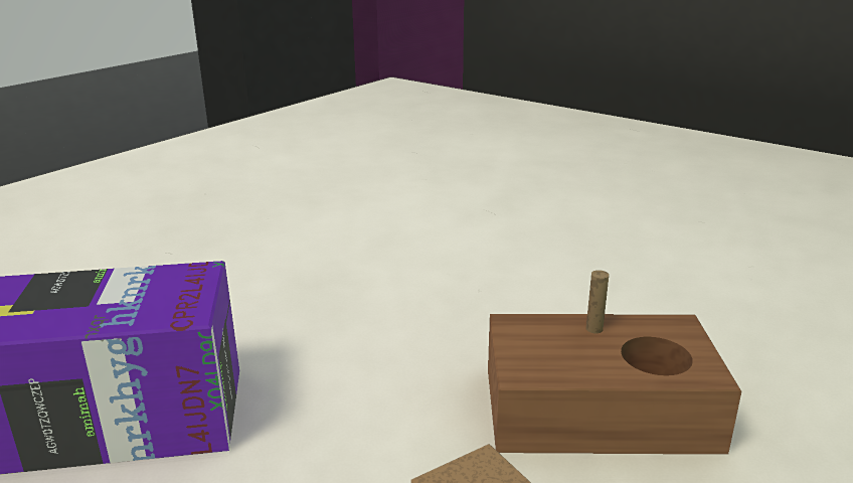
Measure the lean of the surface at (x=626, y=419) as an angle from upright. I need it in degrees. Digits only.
0

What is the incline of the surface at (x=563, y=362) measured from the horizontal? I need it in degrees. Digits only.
0

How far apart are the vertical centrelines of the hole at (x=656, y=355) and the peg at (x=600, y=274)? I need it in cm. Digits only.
2.5

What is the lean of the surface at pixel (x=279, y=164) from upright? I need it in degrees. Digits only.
90

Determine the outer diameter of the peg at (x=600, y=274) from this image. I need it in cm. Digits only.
0.6

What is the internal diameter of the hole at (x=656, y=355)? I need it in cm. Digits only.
2.4

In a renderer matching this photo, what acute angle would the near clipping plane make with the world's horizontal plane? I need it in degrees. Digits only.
65

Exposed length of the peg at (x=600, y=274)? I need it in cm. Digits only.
2.2

